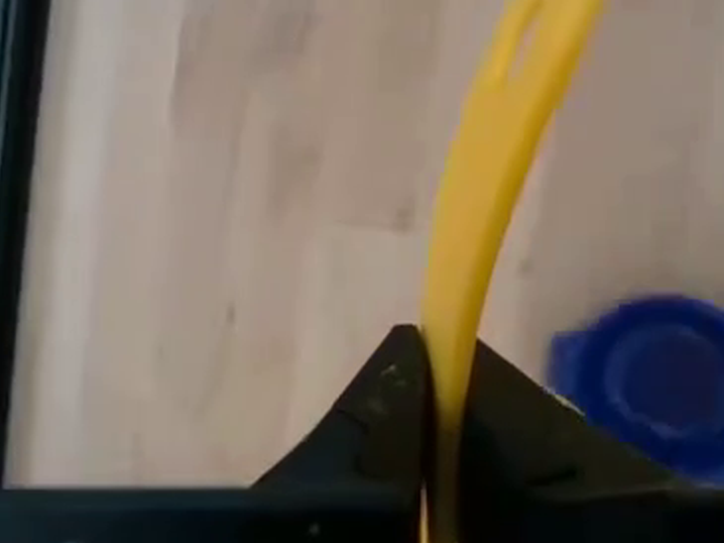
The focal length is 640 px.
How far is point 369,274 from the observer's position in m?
0.26

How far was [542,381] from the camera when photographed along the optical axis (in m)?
0.22

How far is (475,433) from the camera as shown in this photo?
74 mm

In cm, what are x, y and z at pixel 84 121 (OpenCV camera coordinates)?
(-15.2, -8.2, 35.0)

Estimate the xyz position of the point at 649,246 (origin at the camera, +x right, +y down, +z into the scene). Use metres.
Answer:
(0.091, -0.008, 0.201)

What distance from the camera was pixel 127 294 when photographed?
33.2cm

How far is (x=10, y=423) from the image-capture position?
38.9 cm

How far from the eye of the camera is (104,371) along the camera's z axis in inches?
13.46

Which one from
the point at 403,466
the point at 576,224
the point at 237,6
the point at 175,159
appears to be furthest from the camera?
the point at 175,159

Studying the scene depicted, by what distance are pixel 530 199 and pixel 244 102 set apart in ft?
0.46

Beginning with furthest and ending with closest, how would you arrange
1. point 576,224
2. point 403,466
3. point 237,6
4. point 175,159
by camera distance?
1. point 175,159
2. point 237,6
3. point 576,224
4. point 403,466

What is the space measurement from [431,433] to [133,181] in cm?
28.1

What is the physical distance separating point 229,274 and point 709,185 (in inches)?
7.76

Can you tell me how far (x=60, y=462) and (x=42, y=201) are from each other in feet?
0.49

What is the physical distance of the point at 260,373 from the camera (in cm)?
28.5

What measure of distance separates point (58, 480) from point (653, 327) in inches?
12.84

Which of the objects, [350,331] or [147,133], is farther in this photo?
[147,133]

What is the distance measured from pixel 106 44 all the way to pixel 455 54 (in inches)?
8.10

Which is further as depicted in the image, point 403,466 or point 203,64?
point 203,64

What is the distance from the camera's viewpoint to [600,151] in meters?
0.21

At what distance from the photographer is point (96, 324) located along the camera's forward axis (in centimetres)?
34.6

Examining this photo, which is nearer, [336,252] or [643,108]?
[643,108]

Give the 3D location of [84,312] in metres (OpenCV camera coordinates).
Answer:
(-0.151, 0.022, 0.351)
